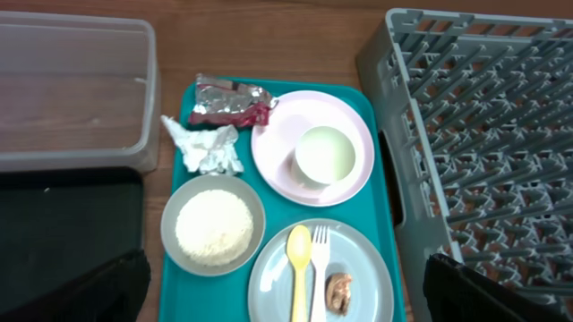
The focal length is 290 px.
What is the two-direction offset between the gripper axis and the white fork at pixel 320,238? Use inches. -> right 1.8 in, down 7.7 in
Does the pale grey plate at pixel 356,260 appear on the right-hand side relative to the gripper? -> yes
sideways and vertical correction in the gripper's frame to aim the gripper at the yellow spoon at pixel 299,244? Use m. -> right 0.016 m, down 0.193 m
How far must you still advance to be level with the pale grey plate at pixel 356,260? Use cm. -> approximately 22.6 cm
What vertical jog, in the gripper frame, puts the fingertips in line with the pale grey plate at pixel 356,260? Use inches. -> down 8.8 in
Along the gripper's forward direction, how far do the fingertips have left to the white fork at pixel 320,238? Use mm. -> approximately 239 mm
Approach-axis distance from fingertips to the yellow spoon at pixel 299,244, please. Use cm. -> approximately 22.4 cm
